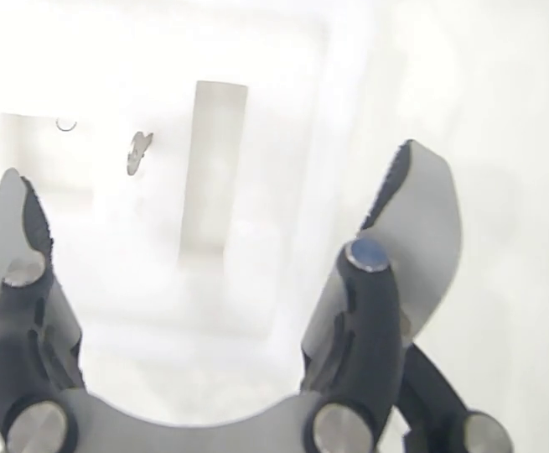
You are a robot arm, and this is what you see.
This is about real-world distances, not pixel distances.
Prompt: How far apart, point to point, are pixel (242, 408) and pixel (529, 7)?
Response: Estimated: 29.6 cm.

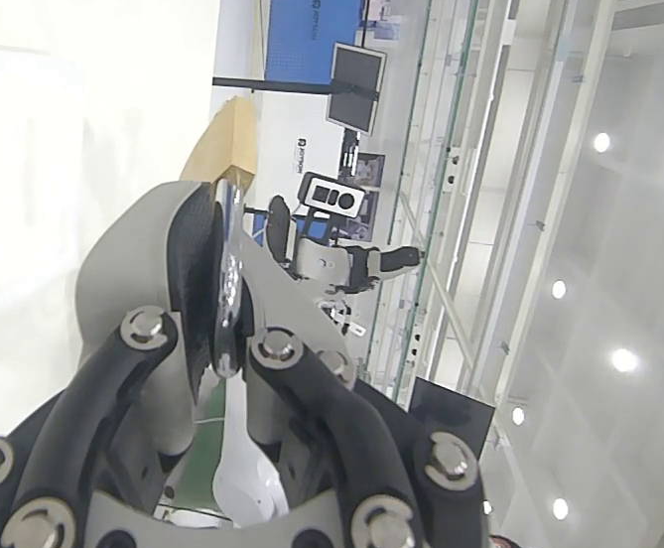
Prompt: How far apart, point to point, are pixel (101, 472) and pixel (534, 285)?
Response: Estimated: 591.1 cm.

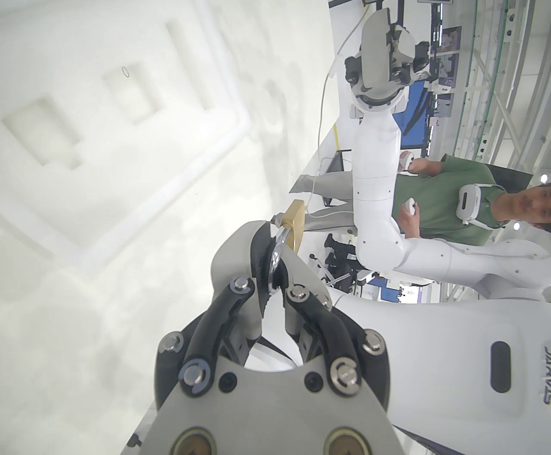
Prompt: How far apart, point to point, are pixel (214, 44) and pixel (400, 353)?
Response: Estimated: 52.4 cm.

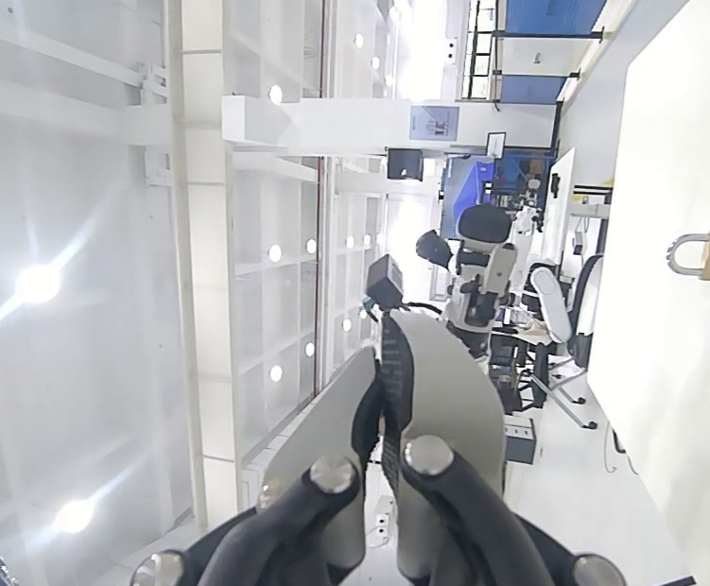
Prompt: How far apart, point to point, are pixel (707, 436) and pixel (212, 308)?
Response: Estimated: 402.2 cm.

